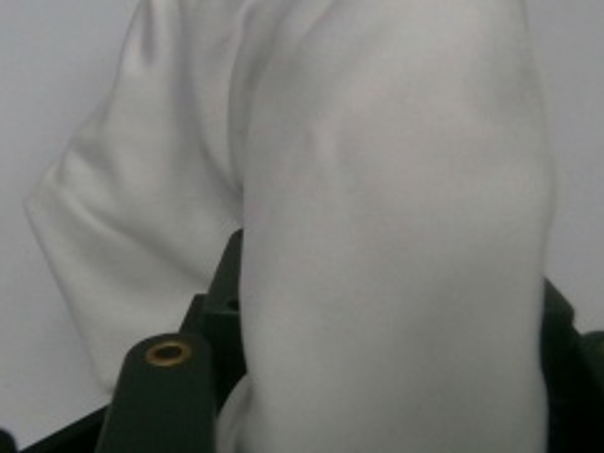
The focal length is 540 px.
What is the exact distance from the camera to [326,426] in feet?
0.230

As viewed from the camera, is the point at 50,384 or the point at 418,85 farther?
the point at 50,384

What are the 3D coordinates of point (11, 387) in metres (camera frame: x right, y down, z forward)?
(-0.083, 0.046, 0.153)

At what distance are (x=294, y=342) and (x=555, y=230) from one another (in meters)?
0.130

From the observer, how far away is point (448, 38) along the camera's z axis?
0.280ft

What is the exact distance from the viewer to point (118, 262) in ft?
0.483

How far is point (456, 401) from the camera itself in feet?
0.231

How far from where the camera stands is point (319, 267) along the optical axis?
77 millimetres

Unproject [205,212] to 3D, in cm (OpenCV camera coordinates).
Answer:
(-2.5, -0.3, 13.9)

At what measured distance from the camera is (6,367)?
0.156 metres

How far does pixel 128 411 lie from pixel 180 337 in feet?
0.056

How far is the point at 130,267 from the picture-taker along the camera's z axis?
0.482ft

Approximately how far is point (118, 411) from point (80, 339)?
103 mm

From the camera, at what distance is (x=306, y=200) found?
8.0 cm

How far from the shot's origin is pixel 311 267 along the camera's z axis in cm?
7.7

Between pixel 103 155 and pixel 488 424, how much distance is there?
12.0 cm

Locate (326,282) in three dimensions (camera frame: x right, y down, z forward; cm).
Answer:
(0.4, 0.8, 7.6)

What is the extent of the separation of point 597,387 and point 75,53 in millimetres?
203

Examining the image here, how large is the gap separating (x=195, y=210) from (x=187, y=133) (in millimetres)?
20

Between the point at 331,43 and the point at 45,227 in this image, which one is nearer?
the point at 331,43

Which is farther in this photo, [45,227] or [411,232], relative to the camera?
[45,227]
